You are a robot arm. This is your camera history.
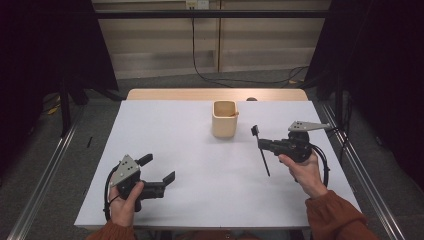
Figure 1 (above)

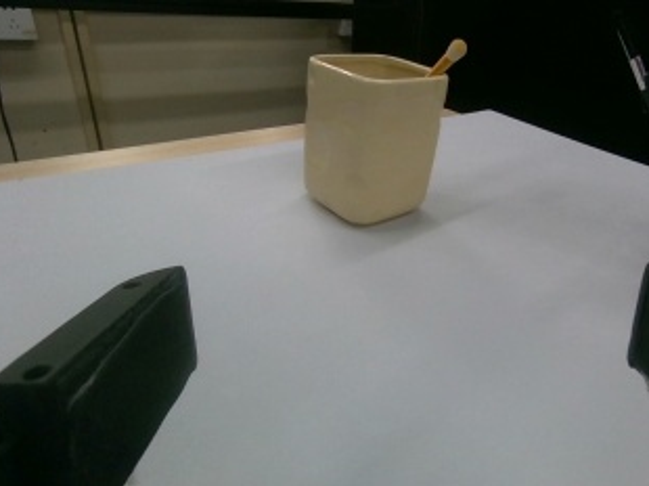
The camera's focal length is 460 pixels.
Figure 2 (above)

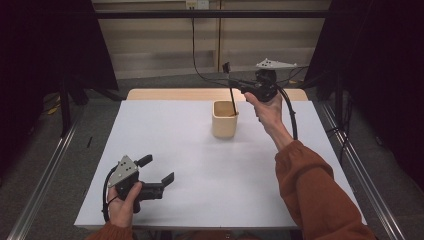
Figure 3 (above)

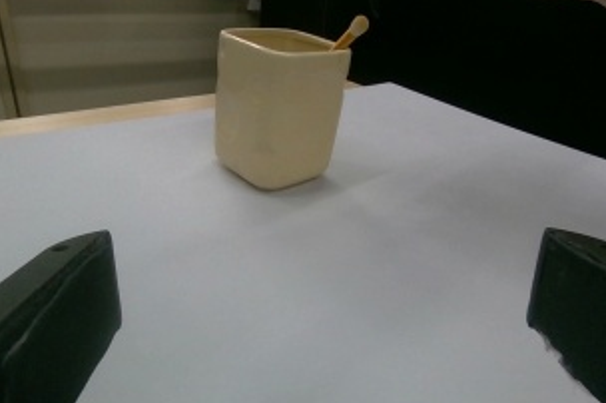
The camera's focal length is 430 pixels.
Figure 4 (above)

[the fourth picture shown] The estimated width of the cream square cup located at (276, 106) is 10 cm.
